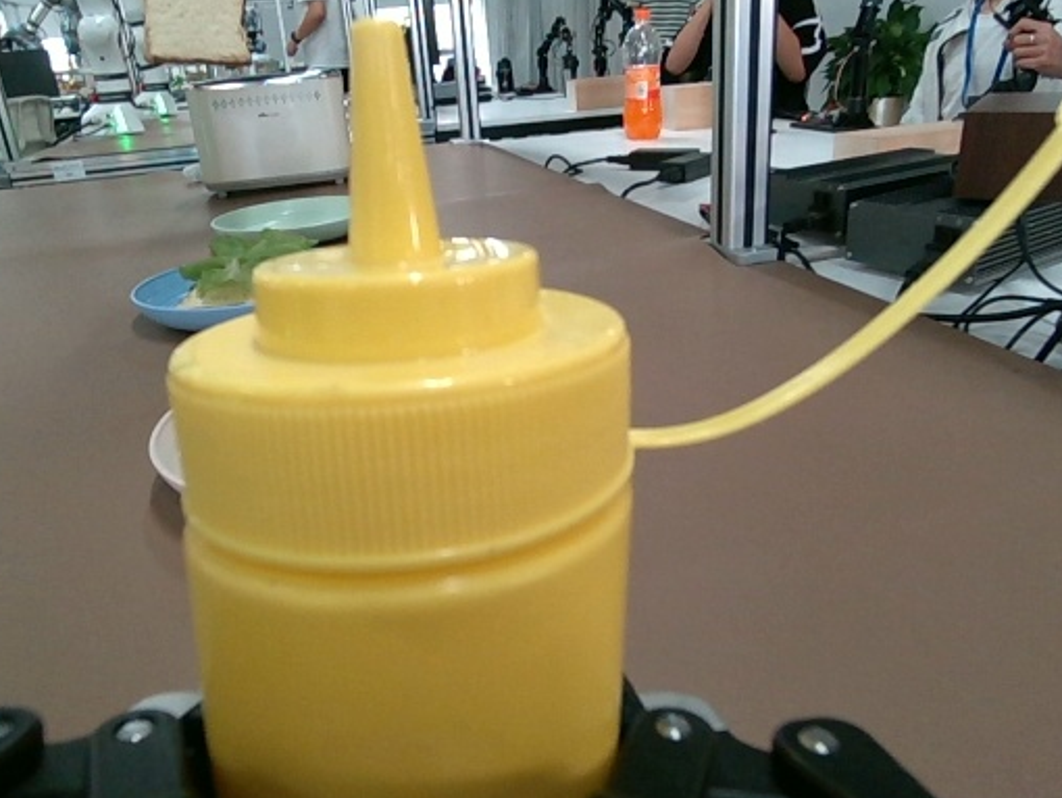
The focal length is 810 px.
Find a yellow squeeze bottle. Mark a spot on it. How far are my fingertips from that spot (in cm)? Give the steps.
Where the fingertips would meet: pixel (454, 653), depth ≈ 16.4 cm
Yellow squeeze bottle: pixel (407, 449), depth ≈ 8.0 cm
Ahead = object depth - fingertip depth = 8.0 - 16.4 = -8.4 cm
Right of the fingertips ≈ 0.1 cm
Down from the fingertips ≈ -5.1 cm
Total distance = sqrt(ahead^2 + right^2 + down^2) = sqrt((-8.4)^2 + 0.1^2 + (-5.1)^2) = 9.8 cm
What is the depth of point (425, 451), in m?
0.08
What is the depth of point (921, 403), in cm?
44.5
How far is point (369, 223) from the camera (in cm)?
9.3
